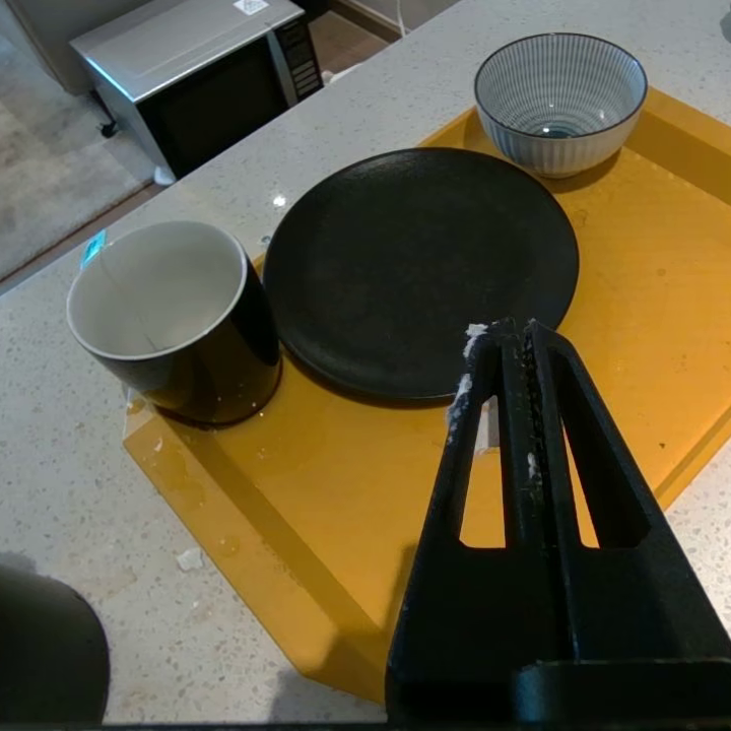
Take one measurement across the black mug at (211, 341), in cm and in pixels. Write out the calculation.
Real size ≈ 11.5 cm
Edges: (109, 246), (271, 397)
Apparent size = √((271 − 109)² + (397 − 246)²) = 221 px
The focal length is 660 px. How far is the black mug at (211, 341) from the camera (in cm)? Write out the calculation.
Depth = focal length × real size / apparent size = 660 × 11.5 / 221 = 34.3 cm
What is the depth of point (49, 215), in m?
1.693
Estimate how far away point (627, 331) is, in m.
0.403
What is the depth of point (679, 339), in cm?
39.8
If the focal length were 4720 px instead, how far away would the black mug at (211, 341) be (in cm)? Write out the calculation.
Depth = focal length × real size / apparent size = 4720 × 11.5 / 221 = 245.6 cm
